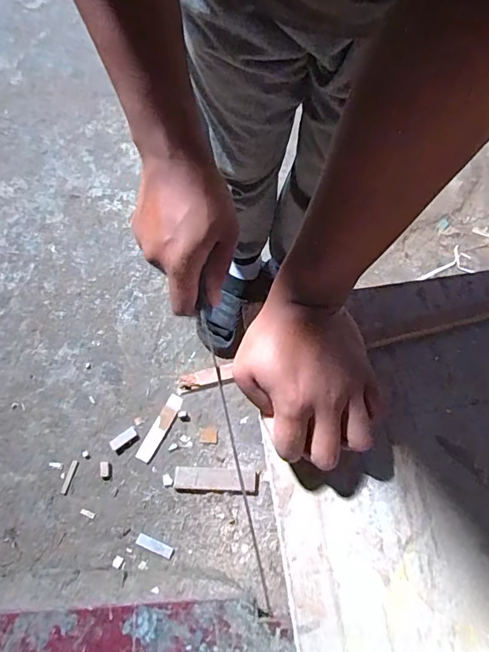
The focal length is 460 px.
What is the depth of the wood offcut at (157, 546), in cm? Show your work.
Endpoints: (137, 537), (172, 555)
Actual size ≈ 8.3 cm
Apparent size = √((172 - 137)² + (555 - 537)²) = 39 px
Depth = focal length · actual size / apparent size = 460 · 8.3 / 39 = 97.9 cm
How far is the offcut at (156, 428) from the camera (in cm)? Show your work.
Endpoints: (179, 396), (141, 461)
Actual size ≈ 17.3 cm
Apparent size = √((179 - 141)² + (461 - 396)²) = 75 px
Depth = focal length · actual size / apparent size = 460 · 17.3 / 75 = 106.1 cm
